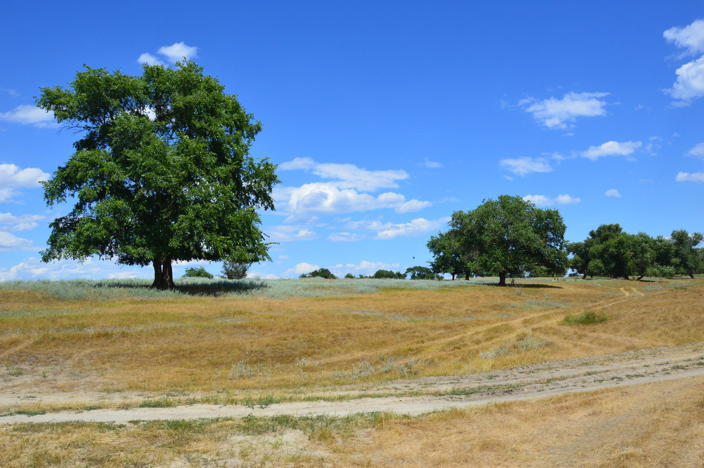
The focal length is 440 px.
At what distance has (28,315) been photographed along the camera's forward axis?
23.7m

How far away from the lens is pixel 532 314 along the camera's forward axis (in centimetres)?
3141

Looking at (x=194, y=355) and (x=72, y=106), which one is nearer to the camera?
(x=194, y=355)

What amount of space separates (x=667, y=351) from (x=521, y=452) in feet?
45.6

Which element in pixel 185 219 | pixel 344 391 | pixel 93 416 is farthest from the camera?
pixel 185 219

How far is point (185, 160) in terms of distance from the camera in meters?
32.9

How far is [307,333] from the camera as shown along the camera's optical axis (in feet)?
77.2

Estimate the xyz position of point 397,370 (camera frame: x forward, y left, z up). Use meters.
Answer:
(17.39, -1.78, -5.33)

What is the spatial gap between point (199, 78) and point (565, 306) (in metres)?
37.8

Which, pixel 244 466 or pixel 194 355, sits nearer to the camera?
pixel 244 466

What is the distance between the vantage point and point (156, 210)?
36469 mm

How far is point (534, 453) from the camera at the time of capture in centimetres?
809

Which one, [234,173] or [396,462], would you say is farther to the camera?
[234,173]

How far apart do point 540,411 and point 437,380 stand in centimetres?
541

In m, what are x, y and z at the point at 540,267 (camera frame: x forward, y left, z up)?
(60.03, -25.45, -4.55)

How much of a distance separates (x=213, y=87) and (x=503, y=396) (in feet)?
119

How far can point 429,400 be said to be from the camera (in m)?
12.2

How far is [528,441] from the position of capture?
28.1 ft

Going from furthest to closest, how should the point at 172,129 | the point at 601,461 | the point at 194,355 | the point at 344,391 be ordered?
the point at 172,129
the point at 194,355
the point at 344,391
the point at 601,461

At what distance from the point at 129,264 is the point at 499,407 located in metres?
34.7

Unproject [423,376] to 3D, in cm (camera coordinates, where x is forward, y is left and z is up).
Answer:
(1636, -262, -525)

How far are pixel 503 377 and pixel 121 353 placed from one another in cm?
1564

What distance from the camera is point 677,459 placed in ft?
24.1
